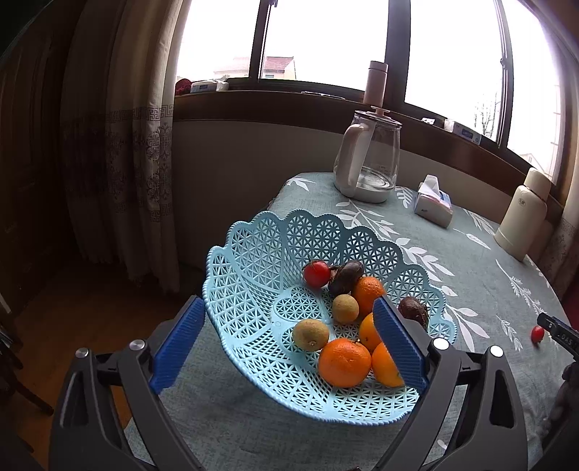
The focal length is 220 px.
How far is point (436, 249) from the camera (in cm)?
32.8
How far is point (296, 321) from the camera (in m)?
0.18
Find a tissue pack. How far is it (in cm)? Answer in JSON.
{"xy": [433, 205], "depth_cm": 41.3}
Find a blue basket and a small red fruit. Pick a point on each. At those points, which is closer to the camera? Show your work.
Blue basket: pixel (256, 295), depth ≈ 19.0 cm
Small red fruit: pixel (316, 272), depth ≈ 21.6 cm
Compare the depths: 19.0 < 21.6
Answer: blue basket
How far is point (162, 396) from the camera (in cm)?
11.3
